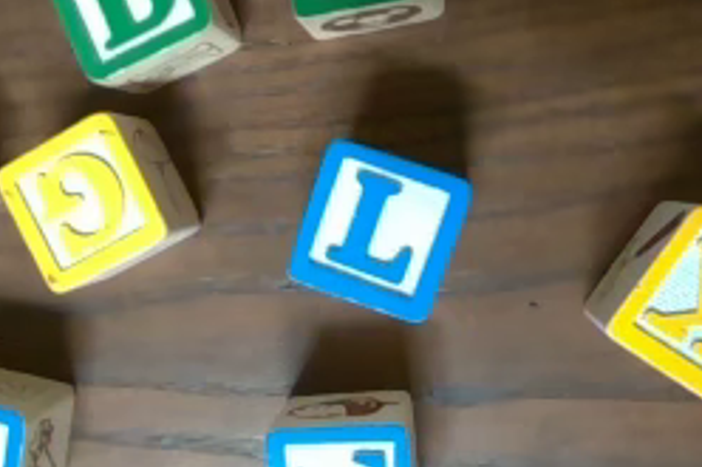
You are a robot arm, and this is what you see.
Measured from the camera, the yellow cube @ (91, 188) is 19.5 cm away.
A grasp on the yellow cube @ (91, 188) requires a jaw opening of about 3.6 cm.
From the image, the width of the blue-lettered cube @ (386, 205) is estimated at 2.9 cm.
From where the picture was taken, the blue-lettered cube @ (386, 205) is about 18.3 cm away.
